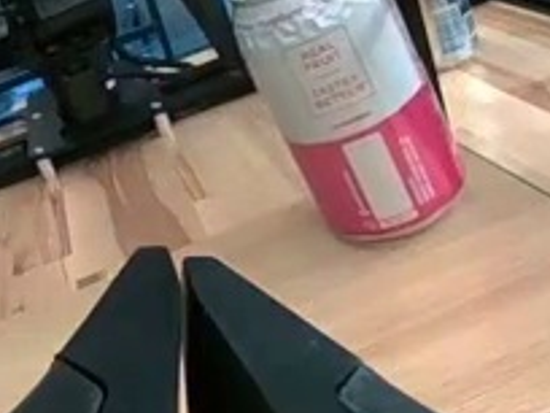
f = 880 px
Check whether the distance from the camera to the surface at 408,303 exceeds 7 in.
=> yes
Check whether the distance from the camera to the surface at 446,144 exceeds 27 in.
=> no
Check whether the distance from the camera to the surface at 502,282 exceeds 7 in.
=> yes
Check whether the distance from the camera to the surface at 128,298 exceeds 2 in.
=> yes
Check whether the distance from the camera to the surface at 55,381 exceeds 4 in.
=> no
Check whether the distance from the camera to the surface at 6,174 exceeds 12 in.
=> yes
